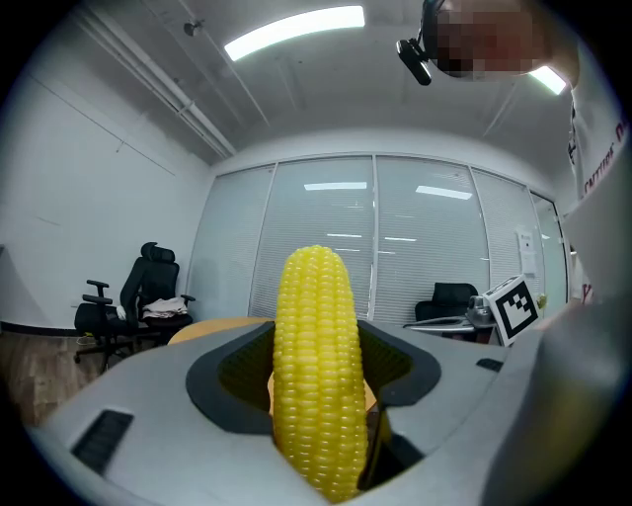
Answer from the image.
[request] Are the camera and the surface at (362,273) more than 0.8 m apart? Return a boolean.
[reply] True
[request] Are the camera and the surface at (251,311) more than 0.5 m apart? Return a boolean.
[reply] True
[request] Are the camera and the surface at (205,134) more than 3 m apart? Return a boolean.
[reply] False
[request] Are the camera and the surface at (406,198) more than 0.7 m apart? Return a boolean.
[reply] True
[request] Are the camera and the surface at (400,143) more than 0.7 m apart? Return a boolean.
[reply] True
